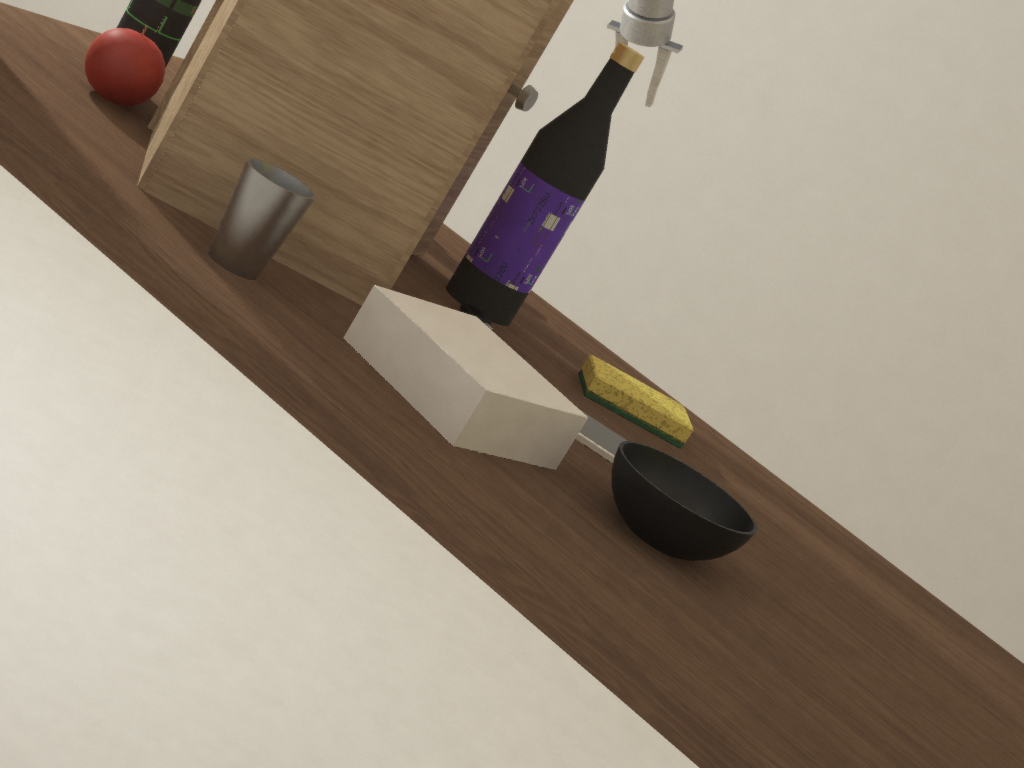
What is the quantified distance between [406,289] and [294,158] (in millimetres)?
239

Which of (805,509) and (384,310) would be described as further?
(805,509)

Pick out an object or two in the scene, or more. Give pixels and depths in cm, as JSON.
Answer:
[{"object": "sponge", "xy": [635, 401], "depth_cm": 196.8}, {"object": "bowl", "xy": [669, 516], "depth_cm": 159.4}]

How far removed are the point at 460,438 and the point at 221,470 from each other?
7.557 feet

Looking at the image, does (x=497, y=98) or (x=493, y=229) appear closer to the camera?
(x=497, y=98)

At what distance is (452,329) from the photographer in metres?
1.681

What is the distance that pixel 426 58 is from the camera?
1745 millimetres

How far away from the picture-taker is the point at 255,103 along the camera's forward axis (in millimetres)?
1742

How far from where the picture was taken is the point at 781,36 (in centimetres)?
475.0

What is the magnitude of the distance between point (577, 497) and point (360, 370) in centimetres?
20.4

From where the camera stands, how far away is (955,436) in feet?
15.484

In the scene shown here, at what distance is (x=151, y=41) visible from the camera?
1.975 metres

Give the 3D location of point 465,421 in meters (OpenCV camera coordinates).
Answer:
(-0.036, 0.029, 1.579)

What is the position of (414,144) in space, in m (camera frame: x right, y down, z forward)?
(-0.085, -0.210, 1.769)

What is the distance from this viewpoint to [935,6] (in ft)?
15.228

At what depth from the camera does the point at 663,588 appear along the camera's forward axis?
5.099ft

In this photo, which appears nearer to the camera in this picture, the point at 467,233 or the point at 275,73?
the point at 275,73

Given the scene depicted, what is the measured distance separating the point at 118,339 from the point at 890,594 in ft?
8.343
